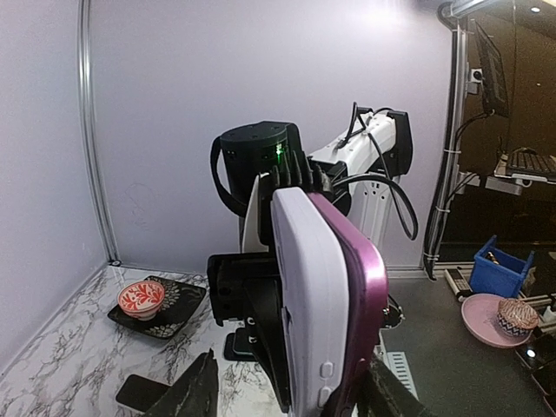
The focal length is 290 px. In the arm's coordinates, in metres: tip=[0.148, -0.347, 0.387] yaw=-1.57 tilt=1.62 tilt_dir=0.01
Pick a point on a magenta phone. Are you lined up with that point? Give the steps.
Magenta phone: pixel (367, 284)
Going straight down, the gripper lands at: (286, 366)
Offset right in the picture: about 0.021 m
Offset up in the picture: about -0.007 m, after correcting for the viewing angle (in raw pixels, the point is above the landing spot)
Picture right, in the arm's axes = (cos(yaw), sin(yaw)) = (cos(-1.57), sin(-1.57)) = (0.001, -1.000)
Picture up, in the arm's axes = (-sin(yaw), cos(yaw)) = (1.000, 0.001)
Move = offset right * picture right + offset up * picture up = 0.021 * (0.001, -1.000) + (-0.007) * (1.000, 0.001) = (-0.007, -0.021) m
Goal = tip + move = (0.148, -0.347) + (-0.007, -0.021) = (0.141, -0.368) m
Length of the move = sqrt((-0.007)^2 + (-0.021)^2) = 0.022 m
Lined up (within 0.02 m)? 0.022 >= 0.02, so no
